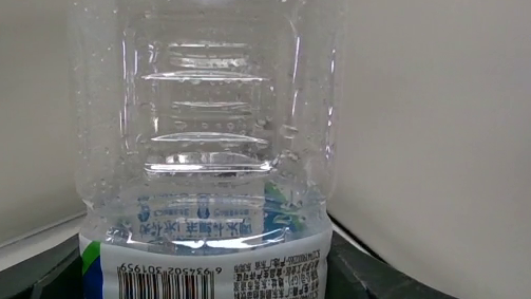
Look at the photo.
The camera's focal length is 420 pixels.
Q1. Fingertips to the labelled bottle located at (191, 287): how far? I need it in millimeters.
A1. Approx. 53mm.

